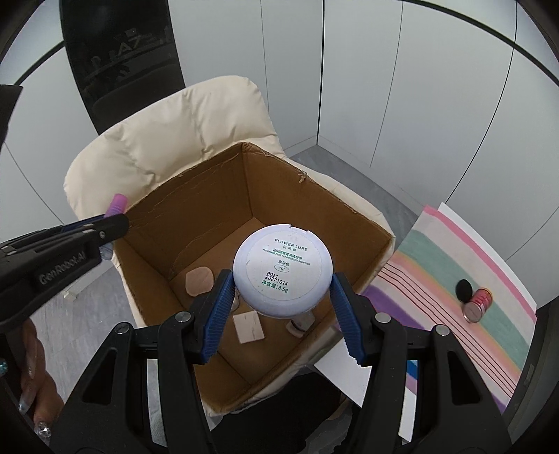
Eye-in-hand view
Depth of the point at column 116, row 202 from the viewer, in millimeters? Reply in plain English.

The distance from the camera to the point at column 116, row 202 is 161 mm.

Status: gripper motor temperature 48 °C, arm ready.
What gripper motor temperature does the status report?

48 °C

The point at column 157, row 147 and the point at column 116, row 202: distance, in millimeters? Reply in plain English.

Straight-line distance, the point at column 157, row 147 to the point at column 116, row 202: 289 mm.

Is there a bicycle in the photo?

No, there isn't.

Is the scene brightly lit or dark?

Brightly lit

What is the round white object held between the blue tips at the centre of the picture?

It is a round white lid or container with printed text on it.

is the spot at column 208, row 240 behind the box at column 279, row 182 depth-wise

Yes

